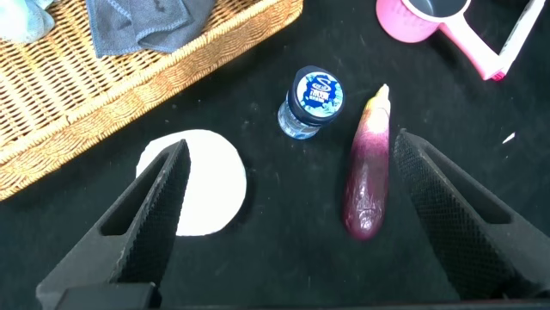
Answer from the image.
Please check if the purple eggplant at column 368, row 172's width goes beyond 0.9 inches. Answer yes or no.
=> yes
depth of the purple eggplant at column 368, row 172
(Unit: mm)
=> 269 millimeters
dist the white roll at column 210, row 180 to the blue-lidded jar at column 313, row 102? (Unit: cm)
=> 12.2 centimeters
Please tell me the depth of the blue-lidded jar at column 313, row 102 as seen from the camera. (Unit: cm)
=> 22.8 centimeters
